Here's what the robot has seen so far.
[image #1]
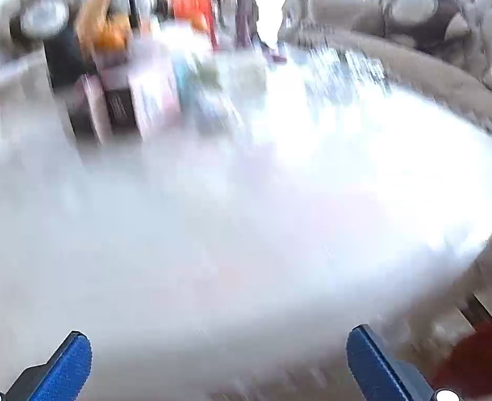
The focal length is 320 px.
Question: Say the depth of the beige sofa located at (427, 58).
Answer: 103.9 cm

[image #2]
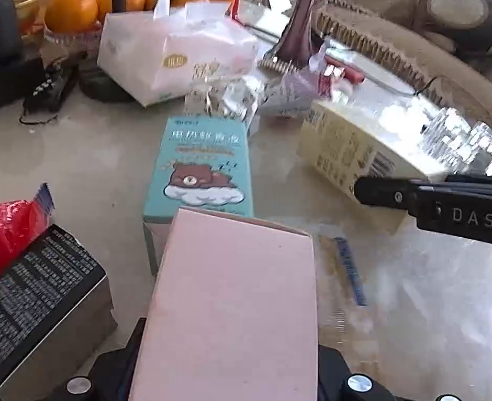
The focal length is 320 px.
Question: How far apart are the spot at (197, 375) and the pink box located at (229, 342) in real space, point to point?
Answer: 1.1 cm

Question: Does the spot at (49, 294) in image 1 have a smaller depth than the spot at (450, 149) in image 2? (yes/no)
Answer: yes

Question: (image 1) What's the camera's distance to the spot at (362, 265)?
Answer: 17.9 cm

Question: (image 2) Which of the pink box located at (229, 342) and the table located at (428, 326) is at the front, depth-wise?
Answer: the pink box

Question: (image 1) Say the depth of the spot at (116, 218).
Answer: 21.1 cm

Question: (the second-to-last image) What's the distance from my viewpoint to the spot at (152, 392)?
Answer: 12.2 cm

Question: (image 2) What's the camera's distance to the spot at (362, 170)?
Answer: 19.5 cm

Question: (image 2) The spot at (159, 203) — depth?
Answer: 13.0 cm

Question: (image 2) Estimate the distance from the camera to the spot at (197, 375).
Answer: 6.3 cm

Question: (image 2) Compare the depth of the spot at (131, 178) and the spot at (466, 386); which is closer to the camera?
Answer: the spot at (466, 386)

